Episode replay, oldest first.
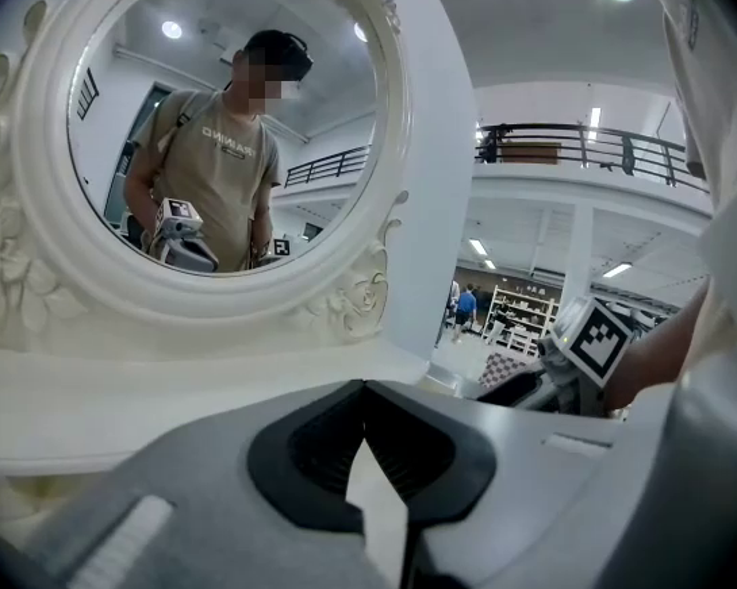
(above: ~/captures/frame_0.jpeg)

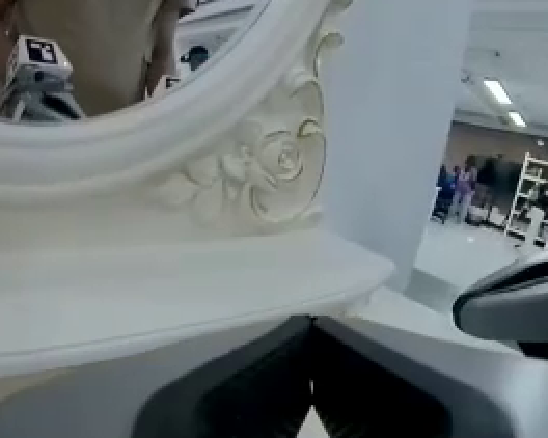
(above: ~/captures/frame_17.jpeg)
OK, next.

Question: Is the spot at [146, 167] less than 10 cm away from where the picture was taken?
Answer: No

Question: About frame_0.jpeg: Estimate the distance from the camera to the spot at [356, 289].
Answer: 34.9 cm.

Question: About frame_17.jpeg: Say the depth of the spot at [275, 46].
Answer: 29.2 cm.

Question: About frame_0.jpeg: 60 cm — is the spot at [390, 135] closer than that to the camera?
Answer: Yes

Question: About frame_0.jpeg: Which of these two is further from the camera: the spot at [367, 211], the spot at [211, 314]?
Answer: I'd go with the spot at [367, 211].

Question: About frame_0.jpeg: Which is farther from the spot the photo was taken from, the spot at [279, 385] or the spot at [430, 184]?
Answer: The spot at [430, 184], it's more distant.

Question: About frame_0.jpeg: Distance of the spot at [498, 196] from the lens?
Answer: I'd say 241.8 cm.

